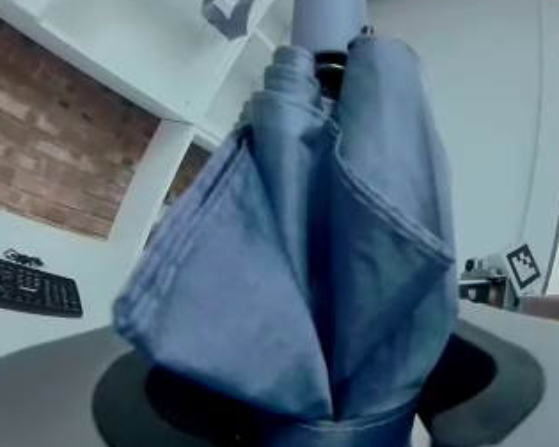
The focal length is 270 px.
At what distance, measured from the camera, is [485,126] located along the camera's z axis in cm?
73.4

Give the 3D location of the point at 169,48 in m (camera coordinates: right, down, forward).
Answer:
(-0.354, -0.513, 0.692)

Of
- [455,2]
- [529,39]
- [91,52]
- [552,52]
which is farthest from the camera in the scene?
[455,2]

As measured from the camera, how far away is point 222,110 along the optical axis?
905 mm

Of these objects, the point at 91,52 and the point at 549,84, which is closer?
the point at 91,52

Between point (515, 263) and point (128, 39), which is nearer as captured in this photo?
point (515, 263)

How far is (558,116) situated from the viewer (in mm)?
537

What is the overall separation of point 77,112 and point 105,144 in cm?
12.8

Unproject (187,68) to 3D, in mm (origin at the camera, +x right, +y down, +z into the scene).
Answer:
(-293, -453, 712)

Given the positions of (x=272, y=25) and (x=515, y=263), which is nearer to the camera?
(x=515, y=263)

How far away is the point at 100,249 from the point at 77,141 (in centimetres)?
32.2

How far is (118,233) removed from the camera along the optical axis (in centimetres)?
74.2

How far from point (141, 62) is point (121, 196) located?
42.4cm

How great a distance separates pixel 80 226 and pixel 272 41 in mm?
960

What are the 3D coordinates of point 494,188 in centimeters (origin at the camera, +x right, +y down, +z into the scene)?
(68.5, -8.7, 69.4)

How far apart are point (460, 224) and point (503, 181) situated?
0.202 m

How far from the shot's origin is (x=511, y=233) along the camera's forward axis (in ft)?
2.103

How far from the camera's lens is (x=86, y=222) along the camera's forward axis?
0.791 m

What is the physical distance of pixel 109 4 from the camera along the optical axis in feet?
1.722

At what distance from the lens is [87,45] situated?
546 millimetres

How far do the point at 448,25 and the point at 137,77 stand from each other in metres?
1.298

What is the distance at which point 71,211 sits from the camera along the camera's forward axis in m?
0.750

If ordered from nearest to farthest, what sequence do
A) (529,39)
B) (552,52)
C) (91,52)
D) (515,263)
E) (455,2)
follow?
(515,263) → (91,52) → (552,52) → (529,39) → (455,2)
